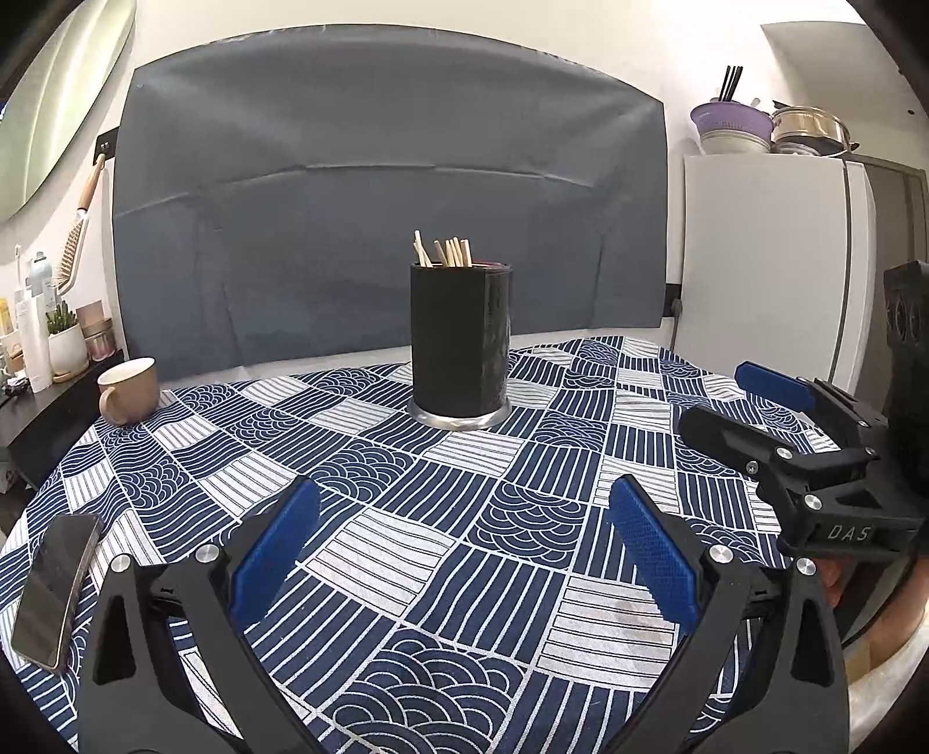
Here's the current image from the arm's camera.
Q1. width of the black cylindrical holder at pixel <460, 343>? No need to be exact.
A1. about 10cm

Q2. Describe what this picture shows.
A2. A black holder with wooden sticks stands on a patterned cloth, with a mug and a phone to the left and black gripper arms with blue pads in the foreground.

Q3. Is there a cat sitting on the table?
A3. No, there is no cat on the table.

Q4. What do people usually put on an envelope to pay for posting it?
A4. A postage stamp

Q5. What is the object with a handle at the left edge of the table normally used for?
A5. It is a mug, normally used for drinking hot or cold beverages.

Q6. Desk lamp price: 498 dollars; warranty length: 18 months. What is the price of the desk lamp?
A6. The desk lamp costs 498 dollars.

